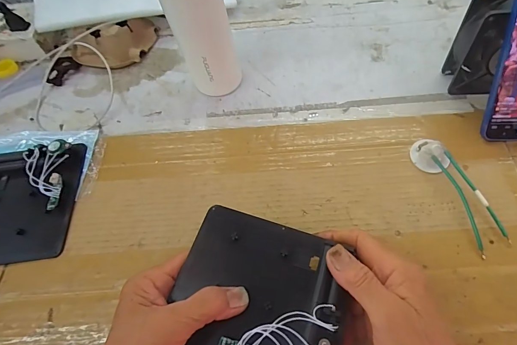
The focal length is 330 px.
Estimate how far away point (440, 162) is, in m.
0.330
